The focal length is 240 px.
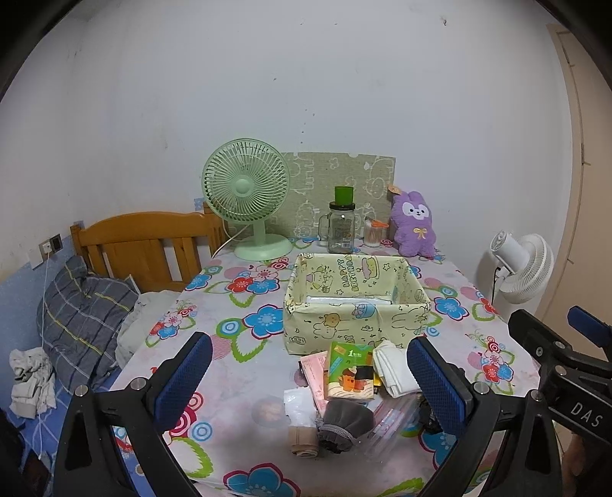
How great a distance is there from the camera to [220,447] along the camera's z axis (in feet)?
0.625

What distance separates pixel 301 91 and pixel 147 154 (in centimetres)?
58.9

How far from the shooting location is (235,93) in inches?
22.38

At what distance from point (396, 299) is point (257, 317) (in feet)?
0.818

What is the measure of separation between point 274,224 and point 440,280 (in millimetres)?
535

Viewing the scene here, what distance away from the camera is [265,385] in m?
0.280

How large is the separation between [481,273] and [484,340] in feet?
2.192

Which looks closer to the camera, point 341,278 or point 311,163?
point 341,278

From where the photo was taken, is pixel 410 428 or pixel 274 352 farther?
pixel 274 352

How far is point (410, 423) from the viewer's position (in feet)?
0.709

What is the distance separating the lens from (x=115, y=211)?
0.736 m

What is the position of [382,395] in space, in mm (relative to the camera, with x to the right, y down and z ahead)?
(95, 164, 258)

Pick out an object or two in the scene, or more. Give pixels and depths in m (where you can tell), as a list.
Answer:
- grey sock [344,424]: 0.191 m
- counter [245,367]: 0.306 m
- tissue pack [350,373]: 0.242 m
- fabric box [356,302]

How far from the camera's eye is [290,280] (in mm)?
332

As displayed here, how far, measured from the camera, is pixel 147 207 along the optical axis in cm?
73.2

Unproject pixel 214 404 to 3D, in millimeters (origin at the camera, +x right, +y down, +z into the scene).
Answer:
(-119, 174, 244)

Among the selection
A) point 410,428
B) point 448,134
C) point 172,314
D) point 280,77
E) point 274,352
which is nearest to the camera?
point 410,428

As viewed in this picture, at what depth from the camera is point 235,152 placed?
46.5 centimetres
